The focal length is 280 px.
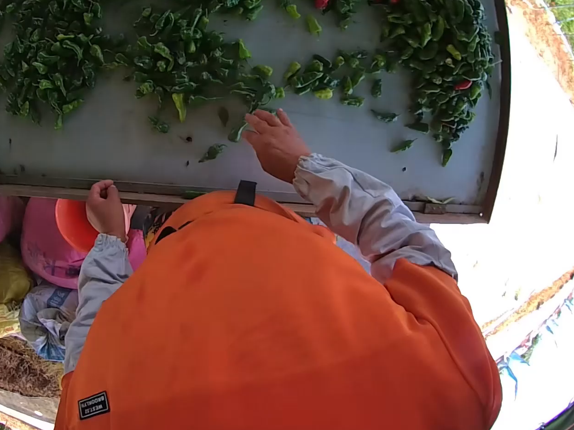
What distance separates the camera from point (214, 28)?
0.460 metres

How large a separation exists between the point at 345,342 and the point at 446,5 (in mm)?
717

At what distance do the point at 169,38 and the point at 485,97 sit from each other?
2.984 feet

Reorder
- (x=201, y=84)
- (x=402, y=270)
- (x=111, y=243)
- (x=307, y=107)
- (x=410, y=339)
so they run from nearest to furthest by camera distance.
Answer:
(x=410, y=339) < (x=402, y=270) < (x=111, y=243) < (x=201, y=84) < (x=307, y=107)

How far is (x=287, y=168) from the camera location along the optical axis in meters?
0.460

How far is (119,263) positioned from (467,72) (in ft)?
2.884

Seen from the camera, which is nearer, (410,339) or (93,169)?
(410,339)

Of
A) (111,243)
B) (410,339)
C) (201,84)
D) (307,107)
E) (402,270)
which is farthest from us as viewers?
(307,107)

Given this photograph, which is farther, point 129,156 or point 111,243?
point 129,156

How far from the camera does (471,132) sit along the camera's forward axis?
0.702 m

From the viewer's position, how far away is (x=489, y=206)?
2.683 feet

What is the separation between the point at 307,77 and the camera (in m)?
0.528

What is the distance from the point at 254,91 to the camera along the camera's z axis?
518 mm

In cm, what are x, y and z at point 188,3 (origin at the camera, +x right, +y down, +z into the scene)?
(-17.4, -42.1, 41.8)

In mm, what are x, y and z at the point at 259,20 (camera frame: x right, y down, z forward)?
(-38, -393, 475)

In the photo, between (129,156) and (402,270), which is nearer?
(402,270)

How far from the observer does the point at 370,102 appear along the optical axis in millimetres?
594

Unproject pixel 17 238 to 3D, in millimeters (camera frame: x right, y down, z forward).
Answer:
(-1448, 162, 1014)

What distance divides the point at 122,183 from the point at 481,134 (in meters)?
1.039

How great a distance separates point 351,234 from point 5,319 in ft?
5.566

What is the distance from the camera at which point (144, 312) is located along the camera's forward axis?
0.210 metres

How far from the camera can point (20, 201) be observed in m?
0.981

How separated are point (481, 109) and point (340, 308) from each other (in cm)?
85.6
